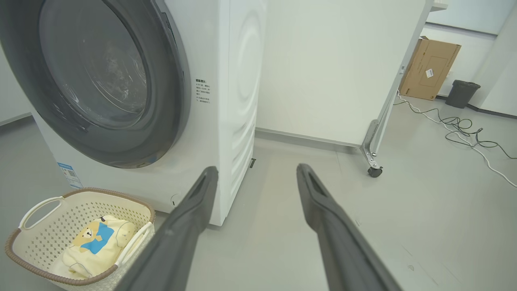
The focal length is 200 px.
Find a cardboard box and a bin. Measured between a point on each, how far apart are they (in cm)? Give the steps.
Cardboard box: at (430, 70), depth ≈ 238.3 cm
Bin: at (463, 92), depth ≈ 233.8 cm
Difference across the image ≈ 46.3 cm
Depth difference = 238.3 − 233.8 = 4.5 cm
Total distance = √(difference across the image² + depth difference²) = √(46.3² + 4.5²) = 46.5 cm
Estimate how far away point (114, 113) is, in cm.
53.8
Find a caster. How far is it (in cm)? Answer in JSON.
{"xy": [374, 171], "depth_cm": 96.6}
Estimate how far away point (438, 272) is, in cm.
58.8
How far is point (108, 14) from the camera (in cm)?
39.3
